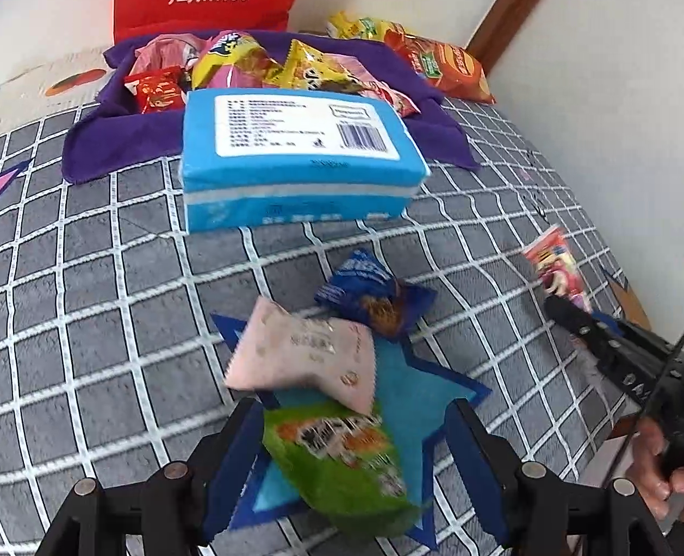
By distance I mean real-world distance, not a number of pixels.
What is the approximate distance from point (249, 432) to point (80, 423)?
0.111 metres

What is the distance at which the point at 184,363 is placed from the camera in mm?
156

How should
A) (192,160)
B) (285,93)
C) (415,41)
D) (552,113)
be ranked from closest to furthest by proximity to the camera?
(192,160) → (285,93) → (415,41) → (552,113)

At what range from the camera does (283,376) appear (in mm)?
156

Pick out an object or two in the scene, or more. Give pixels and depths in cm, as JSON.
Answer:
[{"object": "green packet", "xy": [339, 462], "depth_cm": 12.2}, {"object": "purple cloth", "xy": [105, 142], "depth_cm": 18.7}]

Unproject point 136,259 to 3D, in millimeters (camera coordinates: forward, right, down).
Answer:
(178, -126, -15)

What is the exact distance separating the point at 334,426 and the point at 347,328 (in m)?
0.057

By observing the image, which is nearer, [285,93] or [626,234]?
[285,93]

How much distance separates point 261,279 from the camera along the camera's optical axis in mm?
198

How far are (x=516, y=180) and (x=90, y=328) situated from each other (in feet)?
1.480

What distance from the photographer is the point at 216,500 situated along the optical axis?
2.50 inches

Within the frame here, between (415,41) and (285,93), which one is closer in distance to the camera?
(285,93)

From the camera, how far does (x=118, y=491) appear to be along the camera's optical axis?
59mm

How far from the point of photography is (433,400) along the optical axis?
187 mm

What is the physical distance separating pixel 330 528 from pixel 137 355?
135 millimetres

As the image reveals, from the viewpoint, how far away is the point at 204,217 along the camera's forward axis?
0.189m

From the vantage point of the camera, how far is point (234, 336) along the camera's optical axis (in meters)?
0.174

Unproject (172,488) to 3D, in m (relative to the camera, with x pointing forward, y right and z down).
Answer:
(0.060, -0.041, 0.048)
